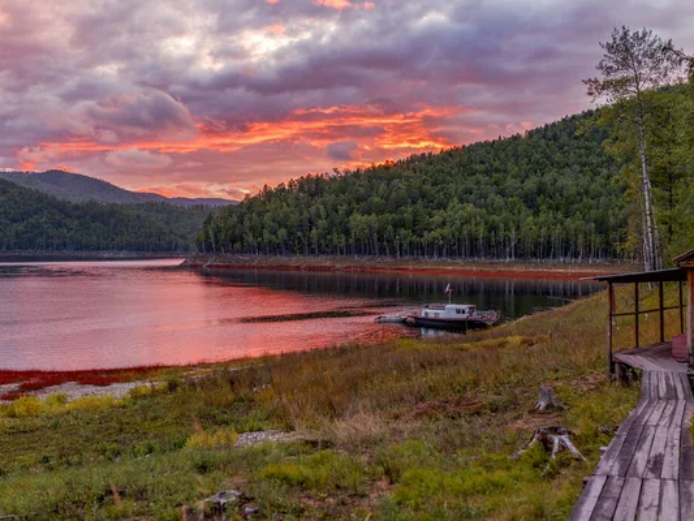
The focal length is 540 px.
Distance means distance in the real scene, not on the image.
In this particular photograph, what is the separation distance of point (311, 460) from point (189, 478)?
2.40 m

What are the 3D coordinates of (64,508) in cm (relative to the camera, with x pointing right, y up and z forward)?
(-500, -439, 970)

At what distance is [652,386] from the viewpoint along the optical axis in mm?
13955

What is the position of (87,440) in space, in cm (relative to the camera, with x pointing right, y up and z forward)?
(-836, -583, 1768)

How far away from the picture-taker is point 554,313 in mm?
49868

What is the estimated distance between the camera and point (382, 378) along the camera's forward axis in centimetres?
2183

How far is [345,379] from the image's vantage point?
73.2ft

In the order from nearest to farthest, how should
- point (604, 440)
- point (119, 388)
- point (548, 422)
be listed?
point (604, 440) < point (548, 422) < point (119, 388)

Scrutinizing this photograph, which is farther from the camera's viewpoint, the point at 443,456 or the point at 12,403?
the point at 12,403

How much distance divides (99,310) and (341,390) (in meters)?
58.9

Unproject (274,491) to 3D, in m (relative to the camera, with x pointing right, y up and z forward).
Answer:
(-1.27, -4.04, 9.47)

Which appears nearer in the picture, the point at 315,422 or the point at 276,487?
the point at 276,487

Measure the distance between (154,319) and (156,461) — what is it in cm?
5490

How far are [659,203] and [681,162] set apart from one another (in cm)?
765

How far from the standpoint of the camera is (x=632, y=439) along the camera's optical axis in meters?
9.88

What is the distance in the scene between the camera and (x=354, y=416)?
1554 centimetres

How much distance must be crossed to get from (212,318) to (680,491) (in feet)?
201

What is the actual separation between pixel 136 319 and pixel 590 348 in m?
55.2

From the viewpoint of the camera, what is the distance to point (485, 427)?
1292 centimetres

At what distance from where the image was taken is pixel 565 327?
34520 mm

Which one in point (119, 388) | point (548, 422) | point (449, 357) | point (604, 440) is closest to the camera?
point (604, 440)

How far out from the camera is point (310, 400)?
1941cm

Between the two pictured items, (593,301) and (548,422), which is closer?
(548,422)
